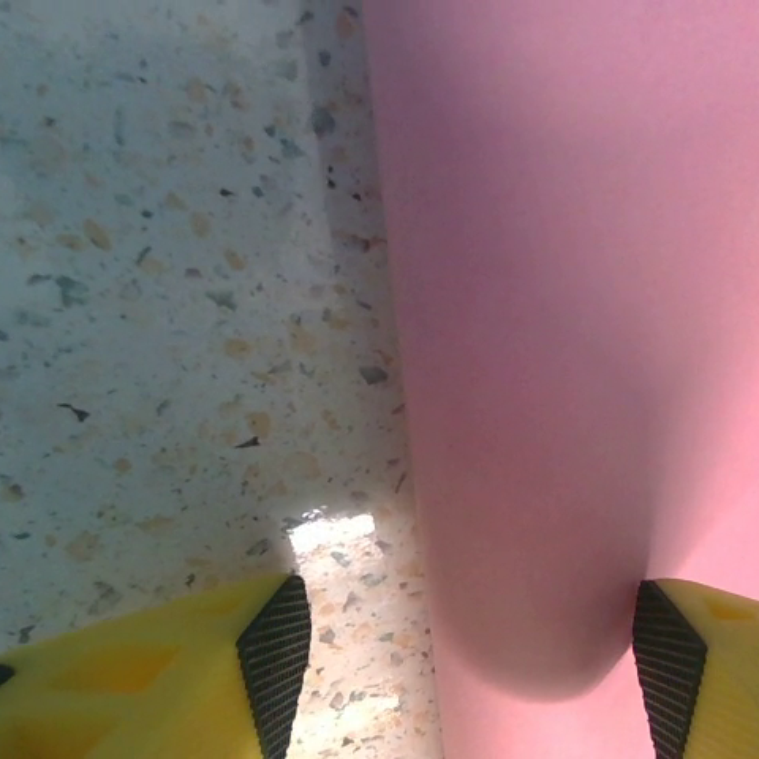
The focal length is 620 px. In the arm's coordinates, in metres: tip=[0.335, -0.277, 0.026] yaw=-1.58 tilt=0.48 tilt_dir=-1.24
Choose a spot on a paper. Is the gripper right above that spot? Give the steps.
Paper: pixel (620, 317)
Spot straight below the gripper: (440, 563)
Gap right in the picture ≈ 0.030 m
Gap up in the picture ≈ 0.040 m
Picture right, in the arm's axes = (cos(yaw), sin(yaw)) = (cos(-1.58), sin(-1.58)) = (-0.009, -1.000)
Picture up, in the arm's axes = (-sin(yaw), cos(yaw)) = (1.000, -0.009)
Move = gap right * picture right + gap up * picture up = 0.030 * (-0.009, -1.000) + 0.040 * (1.000, -0.009) = (0.040, -0.030) m
Target = tip + move = (0.335, -0.277) + (0.040, -0.030) = (0.375, -0.307) m
Length of the move = sqrt(0.040^2 + (-0.030)^2) = 0.050 m
Lined up (within 0.02 m)? 0.050 >= 0.02, so no
